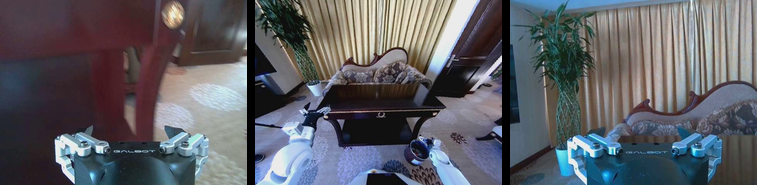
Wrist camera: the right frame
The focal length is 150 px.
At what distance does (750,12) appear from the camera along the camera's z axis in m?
2.271

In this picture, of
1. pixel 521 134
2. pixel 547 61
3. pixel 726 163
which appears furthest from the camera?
pixel 521 134

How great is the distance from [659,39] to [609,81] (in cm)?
105.4

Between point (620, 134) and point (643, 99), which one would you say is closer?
point (620, 134)

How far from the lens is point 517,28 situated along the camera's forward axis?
2.156 m

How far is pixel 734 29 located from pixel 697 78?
93.6cm

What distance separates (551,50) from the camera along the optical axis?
1801 mm

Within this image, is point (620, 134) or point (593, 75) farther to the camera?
point (593, 75)

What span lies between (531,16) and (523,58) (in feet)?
2.342

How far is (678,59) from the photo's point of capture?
2.399 m

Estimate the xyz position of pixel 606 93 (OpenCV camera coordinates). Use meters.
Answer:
(-0.468, -0.018, 2.593)

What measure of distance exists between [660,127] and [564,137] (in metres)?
1.257

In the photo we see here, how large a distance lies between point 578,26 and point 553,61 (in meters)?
0.679

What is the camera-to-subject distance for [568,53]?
6.019 ft

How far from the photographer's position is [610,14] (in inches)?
98.48

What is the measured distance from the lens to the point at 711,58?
2383mm

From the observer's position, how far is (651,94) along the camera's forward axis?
2.491 m

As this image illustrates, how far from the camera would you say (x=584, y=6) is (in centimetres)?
223.8

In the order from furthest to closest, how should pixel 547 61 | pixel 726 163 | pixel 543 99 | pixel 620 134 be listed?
pixel 543 99, pixel 547 61, pixel 620 134, pixel 726 163

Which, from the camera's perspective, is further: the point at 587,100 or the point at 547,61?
the point at 587,100

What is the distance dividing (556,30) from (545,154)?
1991 mm

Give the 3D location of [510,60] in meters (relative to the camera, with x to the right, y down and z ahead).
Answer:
(-1.466, -0.407, 1.789)

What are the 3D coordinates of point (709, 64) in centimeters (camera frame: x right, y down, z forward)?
(118.6, -47.4, 238.7)
